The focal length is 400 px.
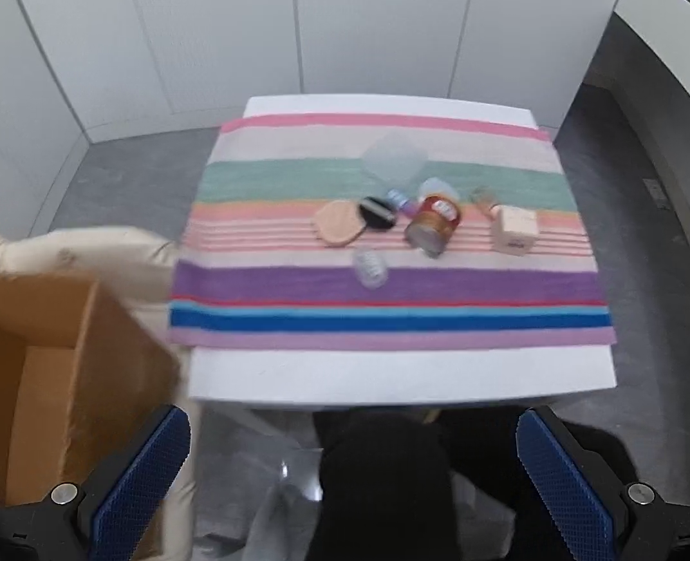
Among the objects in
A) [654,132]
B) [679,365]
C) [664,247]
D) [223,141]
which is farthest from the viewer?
[654,132]

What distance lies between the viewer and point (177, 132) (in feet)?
4.232

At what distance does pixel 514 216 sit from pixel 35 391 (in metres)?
0.737

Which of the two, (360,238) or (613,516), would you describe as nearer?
(613,516)

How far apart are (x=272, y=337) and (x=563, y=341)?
369mm

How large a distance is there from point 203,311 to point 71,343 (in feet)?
0.703

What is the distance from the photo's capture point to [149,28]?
2.974 ft

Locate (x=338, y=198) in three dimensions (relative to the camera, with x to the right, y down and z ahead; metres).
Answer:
(-0.009, -0.117, 0.555)

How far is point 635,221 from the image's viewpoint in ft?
3.674

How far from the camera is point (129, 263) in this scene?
0.456 meters

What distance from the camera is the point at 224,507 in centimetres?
74.4

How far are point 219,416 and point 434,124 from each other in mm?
759

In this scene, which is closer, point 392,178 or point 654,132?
point 392,178

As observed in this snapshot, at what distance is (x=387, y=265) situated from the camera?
19.86 inches

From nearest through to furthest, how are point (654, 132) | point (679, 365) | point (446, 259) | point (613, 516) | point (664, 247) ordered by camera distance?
point (613, 516)
point (446, 259)
point (679, 365)
point (664, 247)
point (654, 132)

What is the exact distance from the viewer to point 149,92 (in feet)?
3.704

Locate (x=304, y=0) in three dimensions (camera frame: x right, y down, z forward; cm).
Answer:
(-11.2, -75.9, 87.5)

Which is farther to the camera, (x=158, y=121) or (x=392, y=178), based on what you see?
(x=158, y=121)

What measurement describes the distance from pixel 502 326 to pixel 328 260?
23.6 centimetres

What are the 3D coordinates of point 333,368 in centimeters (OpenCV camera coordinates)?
(-1.4, 10.0, 44.3)

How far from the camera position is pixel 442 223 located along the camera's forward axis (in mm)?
475

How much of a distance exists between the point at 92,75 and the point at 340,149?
1083 mm

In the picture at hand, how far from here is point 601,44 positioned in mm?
1322
